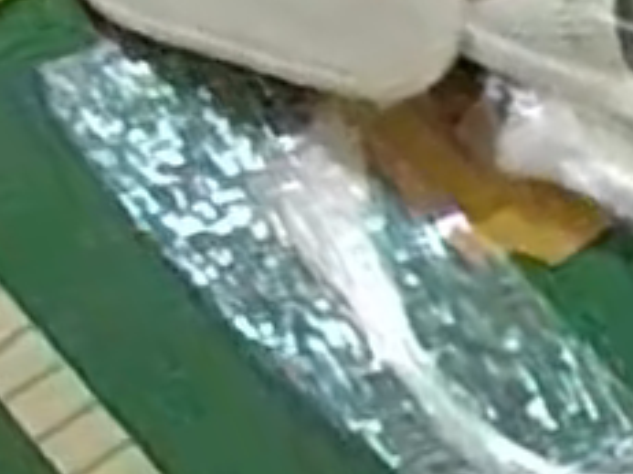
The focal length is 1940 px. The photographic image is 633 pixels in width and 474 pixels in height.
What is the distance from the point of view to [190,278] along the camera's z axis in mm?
1008

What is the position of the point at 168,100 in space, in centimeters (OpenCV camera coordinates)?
(-8.0, -7.5, 106.4)

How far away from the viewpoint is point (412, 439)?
3.115ft

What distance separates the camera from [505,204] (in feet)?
3.360

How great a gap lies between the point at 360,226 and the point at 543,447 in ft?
0.503

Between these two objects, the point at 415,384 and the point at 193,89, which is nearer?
the point at 415,384

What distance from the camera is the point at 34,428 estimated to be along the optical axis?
986 millimetres

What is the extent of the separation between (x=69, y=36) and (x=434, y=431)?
0.318 m

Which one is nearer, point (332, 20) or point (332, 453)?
point (332, 453)

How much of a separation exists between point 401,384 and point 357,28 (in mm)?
204

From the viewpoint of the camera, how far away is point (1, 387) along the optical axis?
1.000 m

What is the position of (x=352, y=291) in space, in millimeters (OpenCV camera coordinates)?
(18, 28, 989)

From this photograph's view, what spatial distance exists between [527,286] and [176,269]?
0.183 metres

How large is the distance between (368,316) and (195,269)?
9.6cm

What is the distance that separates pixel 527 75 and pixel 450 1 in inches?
2.26

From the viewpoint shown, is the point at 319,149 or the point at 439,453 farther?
the point at 319,149

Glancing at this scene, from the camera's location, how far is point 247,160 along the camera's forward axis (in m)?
1.032

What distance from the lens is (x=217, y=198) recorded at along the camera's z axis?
1.023m

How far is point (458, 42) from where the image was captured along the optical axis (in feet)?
3.374

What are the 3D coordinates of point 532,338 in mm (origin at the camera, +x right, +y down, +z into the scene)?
(109, 51, 976)

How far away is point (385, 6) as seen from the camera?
1042mm
